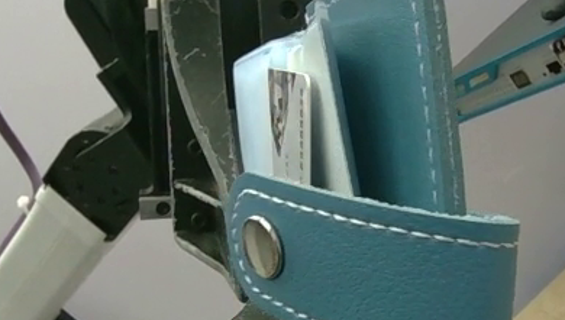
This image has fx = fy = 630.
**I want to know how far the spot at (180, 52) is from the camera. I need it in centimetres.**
Close to 23.6 cm.

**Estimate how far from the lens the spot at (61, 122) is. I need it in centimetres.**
It's 73.7 cm away.

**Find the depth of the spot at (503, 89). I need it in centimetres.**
The depth is 52.9 cm.

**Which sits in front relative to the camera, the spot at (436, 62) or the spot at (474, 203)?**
That's the spot at (436, 62).

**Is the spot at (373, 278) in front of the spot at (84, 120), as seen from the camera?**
yes

